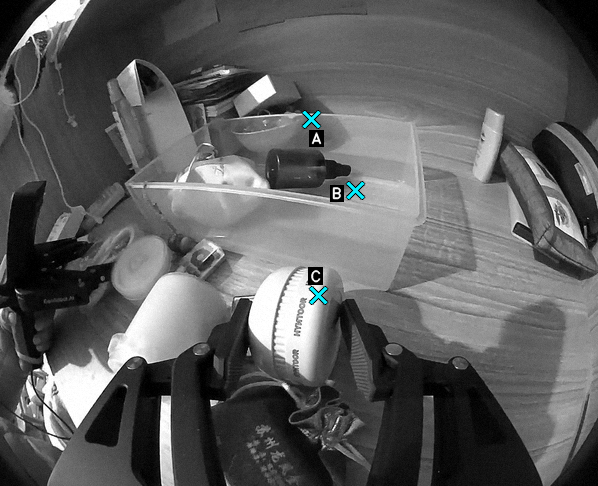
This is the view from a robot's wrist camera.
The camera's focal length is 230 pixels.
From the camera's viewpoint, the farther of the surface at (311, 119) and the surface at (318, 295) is the surface at (311, 119).
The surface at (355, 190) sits 24.1 centimetres from the camera.
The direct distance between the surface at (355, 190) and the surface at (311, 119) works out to 9.5 centimetres.
